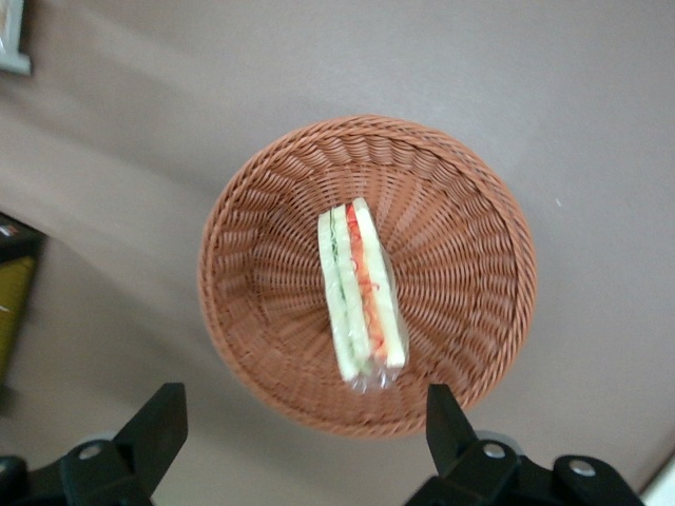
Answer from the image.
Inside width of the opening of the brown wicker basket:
27.5 cm
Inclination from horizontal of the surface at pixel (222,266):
60 degrees
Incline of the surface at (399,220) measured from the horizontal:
12 degrees
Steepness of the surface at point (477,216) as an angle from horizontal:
66 degrees
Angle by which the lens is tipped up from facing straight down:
14 degrees
